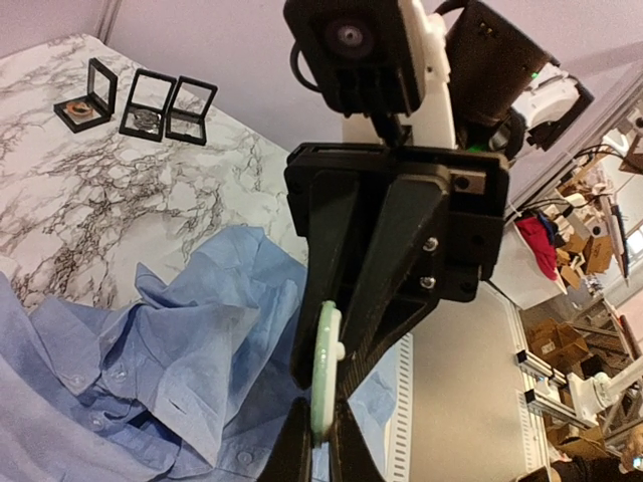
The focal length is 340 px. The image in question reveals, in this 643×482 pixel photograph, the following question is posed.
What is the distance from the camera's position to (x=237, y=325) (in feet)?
0.734

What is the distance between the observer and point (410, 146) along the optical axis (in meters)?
0.140

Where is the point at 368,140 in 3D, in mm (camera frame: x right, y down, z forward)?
(22, -44, 150)

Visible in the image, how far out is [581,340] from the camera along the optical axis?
2.325 m

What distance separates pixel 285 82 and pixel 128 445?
651 mm

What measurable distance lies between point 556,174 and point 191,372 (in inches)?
30.53

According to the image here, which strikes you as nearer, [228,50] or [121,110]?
[121,110]

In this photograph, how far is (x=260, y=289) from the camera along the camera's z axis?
38.5 cm

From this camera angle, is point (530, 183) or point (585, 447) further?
point (585, 447)

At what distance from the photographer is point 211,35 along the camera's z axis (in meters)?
0.598

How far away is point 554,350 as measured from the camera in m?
2.320

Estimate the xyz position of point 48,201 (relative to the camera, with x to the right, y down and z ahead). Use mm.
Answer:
(-309, -40, 306)

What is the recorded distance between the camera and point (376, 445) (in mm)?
329

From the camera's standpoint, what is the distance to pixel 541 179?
2.112 feet

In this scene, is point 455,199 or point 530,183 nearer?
point 455,199

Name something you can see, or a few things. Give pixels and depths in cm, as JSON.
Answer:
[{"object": "pale-green disc brooch", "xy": [324, 367], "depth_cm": 7.6}]

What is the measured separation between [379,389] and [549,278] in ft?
2.177

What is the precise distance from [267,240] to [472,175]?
14.43 inches
